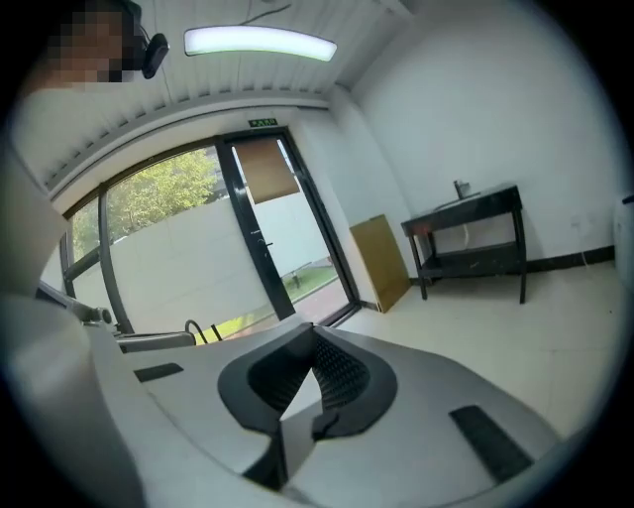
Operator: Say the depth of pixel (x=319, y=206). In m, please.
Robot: 1.82 m.
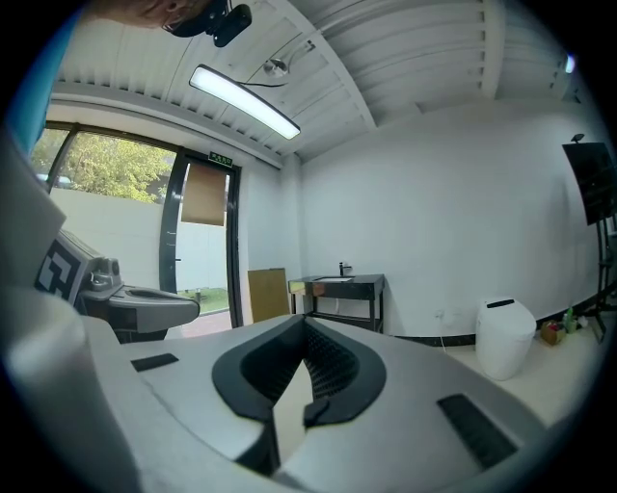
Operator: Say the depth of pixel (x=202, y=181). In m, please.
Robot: 1.71 m.
